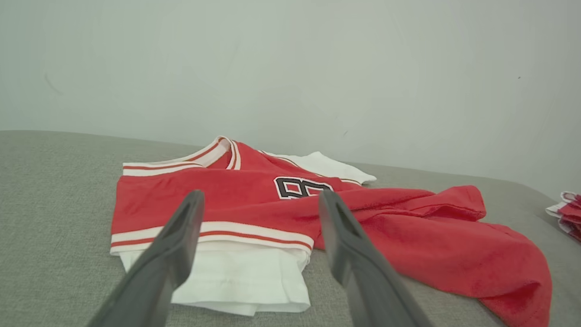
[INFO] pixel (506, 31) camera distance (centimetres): 63
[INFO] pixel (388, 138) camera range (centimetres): 68
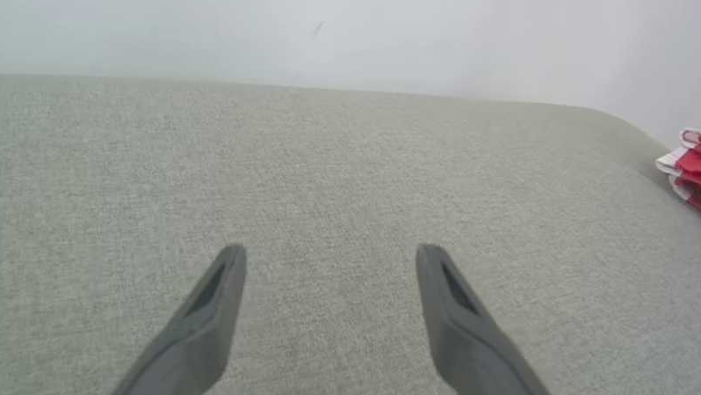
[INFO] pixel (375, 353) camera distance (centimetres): 16
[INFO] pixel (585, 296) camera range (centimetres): 22
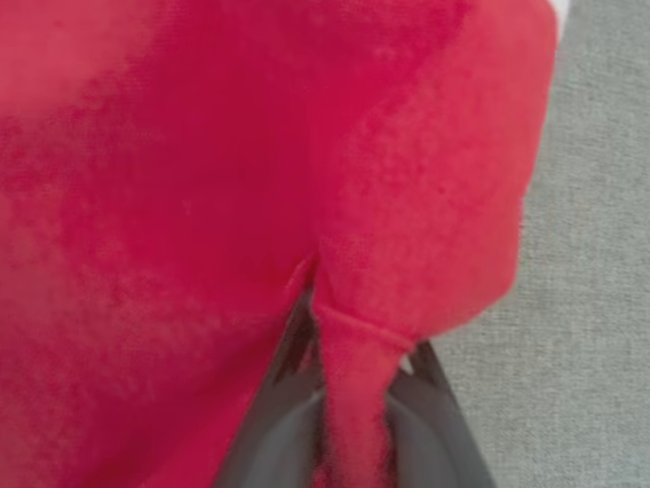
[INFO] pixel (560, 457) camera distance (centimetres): 17
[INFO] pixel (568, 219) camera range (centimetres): 17
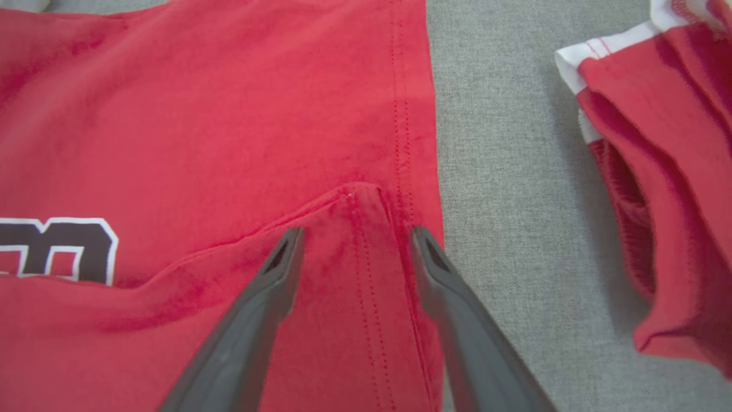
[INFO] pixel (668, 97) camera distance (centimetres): 9
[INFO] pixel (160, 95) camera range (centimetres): 14
